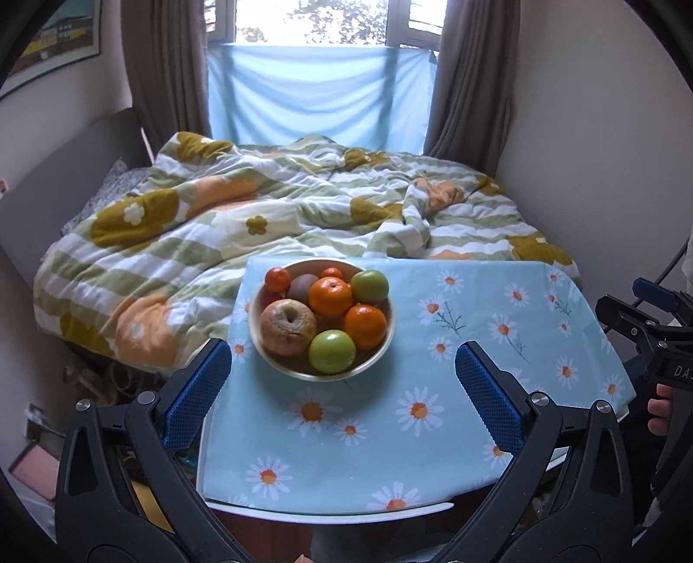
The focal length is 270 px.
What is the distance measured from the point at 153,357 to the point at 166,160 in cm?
78.0

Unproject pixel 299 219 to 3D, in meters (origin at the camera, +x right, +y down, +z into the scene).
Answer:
(-0.140, -0.141, 0.813)

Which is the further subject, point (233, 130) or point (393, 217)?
point (233, 130)

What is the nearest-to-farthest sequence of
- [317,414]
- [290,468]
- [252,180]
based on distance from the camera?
[290,468] < [317,414] < [252,180]

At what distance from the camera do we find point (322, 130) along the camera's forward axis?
4.679 ft

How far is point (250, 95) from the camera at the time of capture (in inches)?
48.57

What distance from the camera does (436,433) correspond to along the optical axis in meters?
0.269

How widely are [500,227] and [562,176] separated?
43.4cm

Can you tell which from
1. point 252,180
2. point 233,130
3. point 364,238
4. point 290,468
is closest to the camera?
point 290,468

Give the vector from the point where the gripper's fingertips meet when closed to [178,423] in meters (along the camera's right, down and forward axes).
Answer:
(-0.052, 0.015, -0.070)

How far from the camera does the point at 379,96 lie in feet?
4.306

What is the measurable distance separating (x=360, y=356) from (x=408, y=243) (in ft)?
1.479

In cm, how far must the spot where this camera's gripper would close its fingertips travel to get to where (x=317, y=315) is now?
21.8

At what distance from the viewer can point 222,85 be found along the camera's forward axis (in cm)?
115.9

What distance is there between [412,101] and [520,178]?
76.3cm

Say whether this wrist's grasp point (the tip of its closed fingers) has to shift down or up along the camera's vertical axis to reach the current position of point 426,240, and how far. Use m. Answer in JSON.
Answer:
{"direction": "up", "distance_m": 0.112}

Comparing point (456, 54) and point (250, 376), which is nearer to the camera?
point (250, 376)

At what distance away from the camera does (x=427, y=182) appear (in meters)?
1.009

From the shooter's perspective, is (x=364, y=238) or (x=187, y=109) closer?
(x=364, y=238)

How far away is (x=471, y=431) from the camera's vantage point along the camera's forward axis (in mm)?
266

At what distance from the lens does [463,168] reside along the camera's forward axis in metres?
1.256

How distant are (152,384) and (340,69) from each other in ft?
5.607

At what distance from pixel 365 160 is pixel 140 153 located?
4.165ft

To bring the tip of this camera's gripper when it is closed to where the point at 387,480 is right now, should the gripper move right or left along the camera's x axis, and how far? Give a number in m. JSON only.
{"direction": "right", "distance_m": 0.048}

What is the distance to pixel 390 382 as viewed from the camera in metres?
0.320

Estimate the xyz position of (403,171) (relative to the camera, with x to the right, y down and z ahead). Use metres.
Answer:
(0.263, -0.419, 1.126)

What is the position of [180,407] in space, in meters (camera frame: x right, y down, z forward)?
(-0.052, 0.045, 0.064)
